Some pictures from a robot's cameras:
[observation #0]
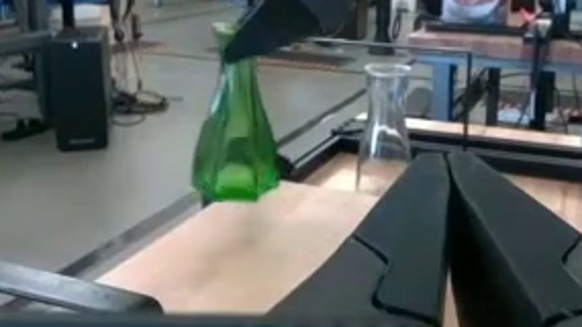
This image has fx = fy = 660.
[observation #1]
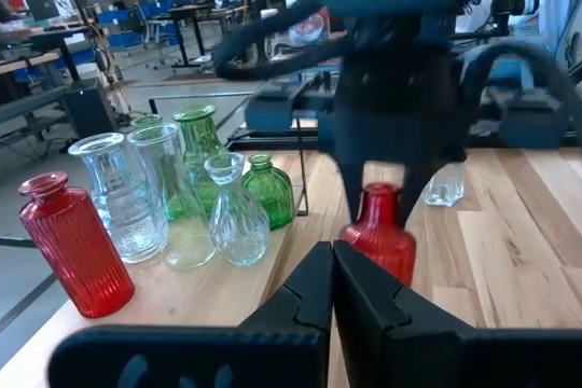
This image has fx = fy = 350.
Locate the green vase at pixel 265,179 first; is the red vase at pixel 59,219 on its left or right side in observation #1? Left.
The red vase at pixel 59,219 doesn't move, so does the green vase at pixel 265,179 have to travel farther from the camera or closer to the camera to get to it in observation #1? Closer.
